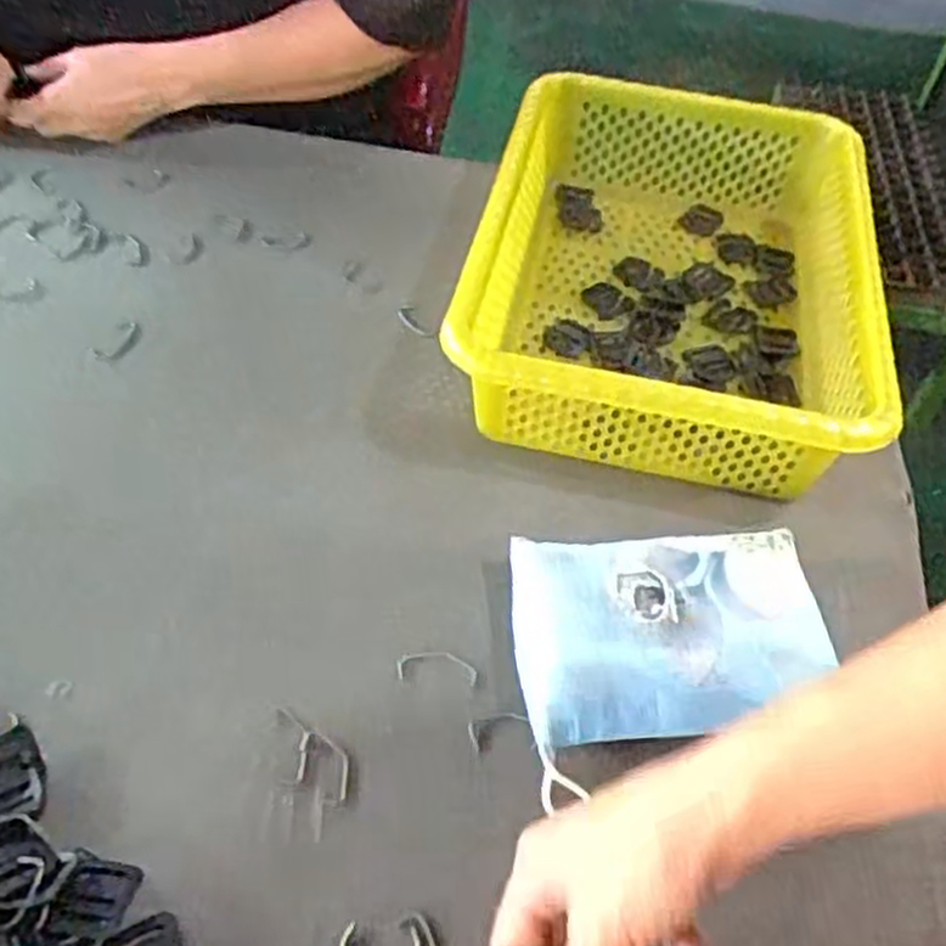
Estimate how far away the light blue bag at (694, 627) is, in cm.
47.6
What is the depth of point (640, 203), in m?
0.580
